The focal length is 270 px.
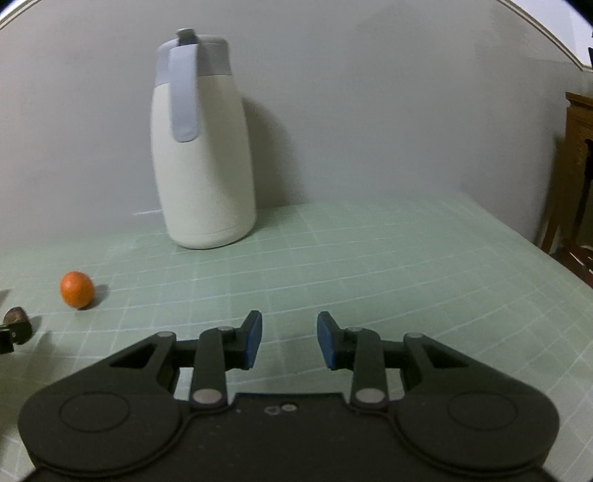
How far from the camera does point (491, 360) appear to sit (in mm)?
162

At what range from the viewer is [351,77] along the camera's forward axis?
37.6 centimetres

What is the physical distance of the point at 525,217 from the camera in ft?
1.895

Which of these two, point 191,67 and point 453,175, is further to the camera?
point 453,175

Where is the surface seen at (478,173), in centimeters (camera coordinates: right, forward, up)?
(41.9, 49.2, 17.4)

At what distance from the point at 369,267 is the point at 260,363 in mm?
156

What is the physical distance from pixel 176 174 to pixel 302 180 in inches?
8.80

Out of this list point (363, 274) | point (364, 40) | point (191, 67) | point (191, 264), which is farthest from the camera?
point (364, 40)

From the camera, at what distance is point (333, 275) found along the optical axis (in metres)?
0.276

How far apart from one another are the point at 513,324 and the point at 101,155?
0.602 metres

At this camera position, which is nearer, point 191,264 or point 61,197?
point 191,264

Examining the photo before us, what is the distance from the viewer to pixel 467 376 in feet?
0.187

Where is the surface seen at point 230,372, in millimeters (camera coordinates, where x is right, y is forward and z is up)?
(-42, 180, -86)

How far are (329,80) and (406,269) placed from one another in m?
0.312

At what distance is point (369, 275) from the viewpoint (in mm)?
273

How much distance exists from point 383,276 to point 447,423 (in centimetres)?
23.6

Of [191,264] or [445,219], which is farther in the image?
[445,219]

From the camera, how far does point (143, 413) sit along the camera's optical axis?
4.6 cm

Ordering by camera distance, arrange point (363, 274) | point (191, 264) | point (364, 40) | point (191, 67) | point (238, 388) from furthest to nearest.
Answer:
point (364, 40) > point (191, 264) > point (363, 274) > point (191, 67) > point (238, 388)

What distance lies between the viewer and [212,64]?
24.5cm

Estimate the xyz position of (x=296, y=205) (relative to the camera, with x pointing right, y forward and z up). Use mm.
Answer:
(10, 444, 74)

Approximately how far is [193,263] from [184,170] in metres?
0.107

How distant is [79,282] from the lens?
0.224 meters
